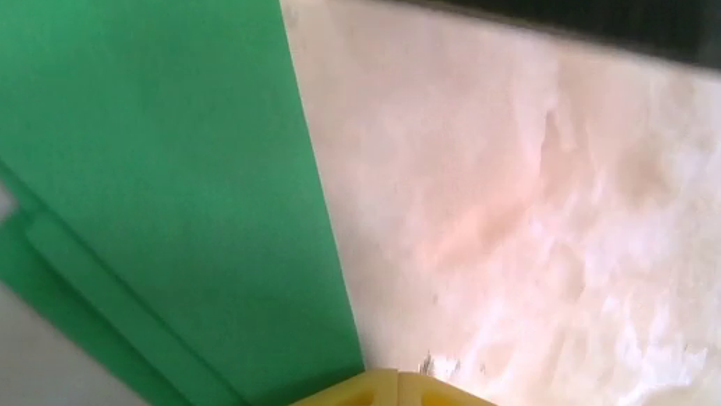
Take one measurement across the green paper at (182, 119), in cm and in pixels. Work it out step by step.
Real size ~ 3.8 cm
Endpoints: (6, 161), (296, 93)
Apparent size = sqrt((296 - 6)**2 + (161 - 93)**2) = 298 px
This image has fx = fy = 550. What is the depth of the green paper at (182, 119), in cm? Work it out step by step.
Distance from the camera = focal length * real size / apparent size = 550 * 3.8 / 298 = 7.0 cm
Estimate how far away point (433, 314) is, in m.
0.103
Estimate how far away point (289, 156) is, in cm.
8.2
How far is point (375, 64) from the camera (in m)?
0.092
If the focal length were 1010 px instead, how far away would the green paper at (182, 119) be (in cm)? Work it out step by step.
Distance from the camera = focal length * real size / apparent size = 1010 * 3.8 / 298 = 12.9 cm
